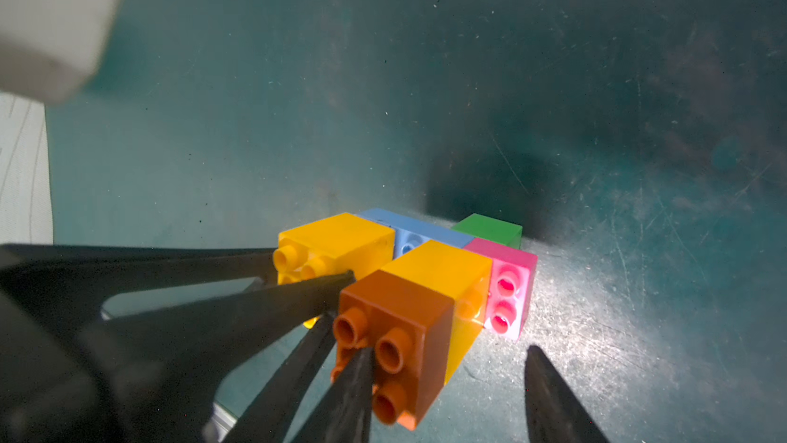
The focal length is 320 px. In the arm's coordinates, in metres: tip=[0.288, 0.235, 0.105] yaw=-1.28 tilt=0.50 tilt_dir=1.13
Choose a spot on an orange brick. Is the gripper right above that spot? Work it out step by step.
Orange brick: at (397, 325)
Going straight down, the gripper lands at: (441, 369)
Offset right in the picture ≈ -0.007 m
Offset up in the picture ≈ 0.019 m
Picture right, in the arm's axes = (cos(yaw), sin(yaw)) = (cos(-1.28), sin(-1.28)) = (0.287, -0.958)
Picture up, in the arm's axes = (-sin(yaw), cos(yaw)) = (0.958, 0.287)
Move = offset right × picture right + offset up × picture up = -0.007 × (0.287, -0.958) + 0.019 × (0.958, 0.287) = (0.016, 0.012) m
Goal = tip + move = (0.288, 0.235) + (0.016, 0.012) = (0.304, 0.247) m
Length of the move = √(0.016² + 0.012²) = 0.02000 m
Lined up (within 0.02 m)? 0.02000 ≥ 0.02, so no
